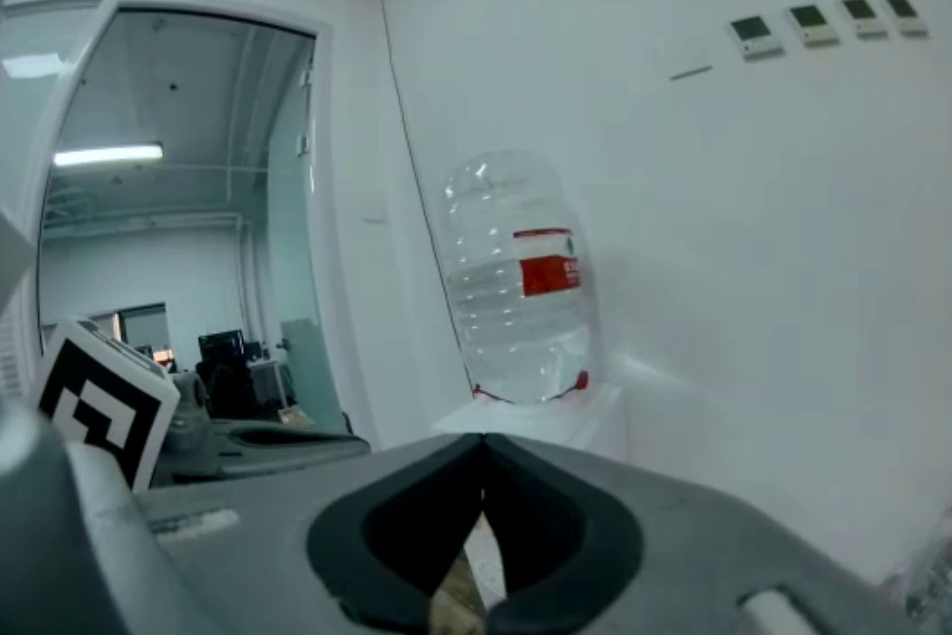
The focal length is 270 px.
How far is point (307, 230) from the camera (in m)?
0.85
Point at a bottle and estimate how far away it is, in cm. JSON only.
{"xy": [523, 284], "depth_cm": 41.4}
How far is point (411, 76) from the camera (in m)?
0.85
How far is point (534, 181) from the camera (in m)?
0.44
